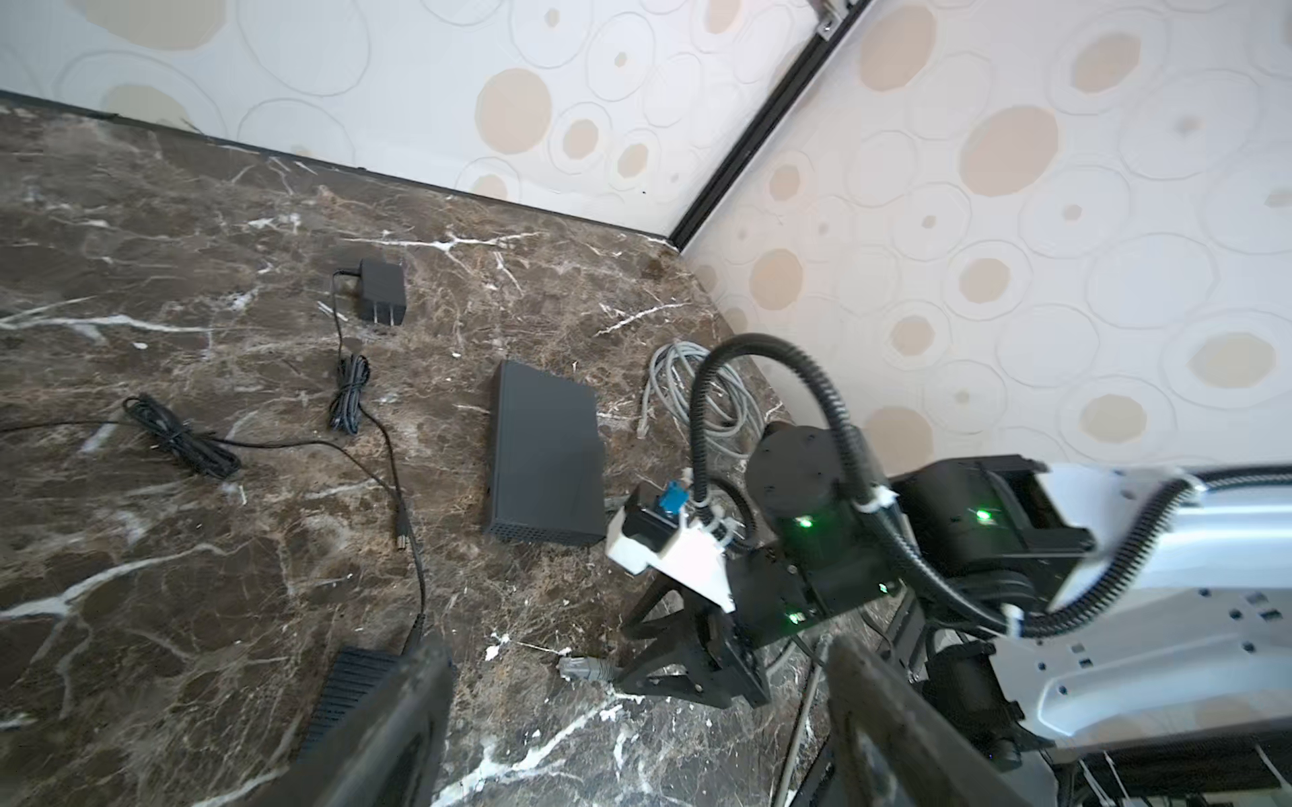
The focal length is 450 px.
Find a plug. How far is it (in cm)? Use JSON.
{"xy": [383, 304], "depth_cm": 39.7}
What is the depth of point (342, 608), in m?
0.28
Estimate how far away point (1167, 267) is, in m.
0.53
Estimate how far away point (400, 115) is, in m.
0.52
